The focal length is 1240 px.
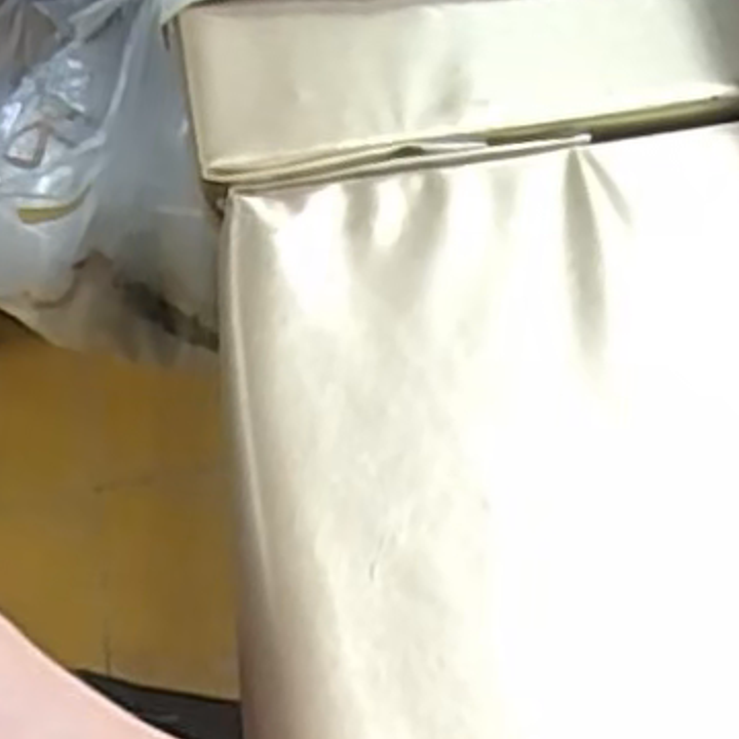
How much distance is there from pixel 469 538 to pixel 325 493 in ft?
0.174

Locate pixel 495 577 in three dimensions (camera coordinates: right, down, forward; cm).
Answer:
(4.3, 7.0, 42.6)

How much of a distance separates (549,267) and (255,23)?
0.595 feet

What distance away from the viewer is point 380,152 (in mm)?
523

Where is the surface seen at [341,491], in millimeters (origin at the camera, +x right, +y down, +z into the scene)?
(-9, 42, 446)

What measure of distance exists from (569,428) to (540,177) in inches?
4.71

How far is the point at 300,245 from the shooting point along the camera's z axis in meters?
0.503

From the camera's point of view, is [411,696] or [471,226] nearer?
[411,696]

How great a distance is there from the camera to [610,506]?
1.439ft

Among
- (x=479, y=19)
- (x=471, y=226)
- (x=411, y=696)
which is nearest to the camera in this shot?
(x=411, y=696)

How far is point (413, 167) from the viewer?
0.521 meters

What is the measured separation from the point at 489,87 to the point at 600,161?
6.0 centimetres

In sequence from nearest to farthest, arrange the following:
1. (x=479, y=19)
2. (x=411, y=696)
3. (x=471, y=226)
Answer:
(x=411, y=696)
(x=471, y=226)
(x=479, y=19)

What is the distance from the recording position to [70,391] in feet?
4.441

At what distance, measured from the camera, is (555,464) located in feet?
1.467

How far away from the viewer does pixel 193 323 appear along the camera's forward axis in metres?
0.791

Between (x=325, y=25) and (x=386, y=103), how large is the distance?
5.6 cm

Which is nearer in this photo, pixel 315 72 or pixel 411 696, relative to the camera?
pixel 411 696

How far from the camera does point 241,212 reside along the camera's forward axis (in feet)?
1.666

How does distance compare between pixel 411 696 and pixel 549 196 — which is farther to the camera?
pixel 549 196

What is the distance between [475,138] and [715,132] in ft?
0.350

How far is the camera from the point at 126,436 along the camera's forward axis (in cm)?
133.5

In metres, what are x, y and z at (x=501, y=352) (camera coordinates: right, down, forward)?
(0.051, -0.007, 0.474)
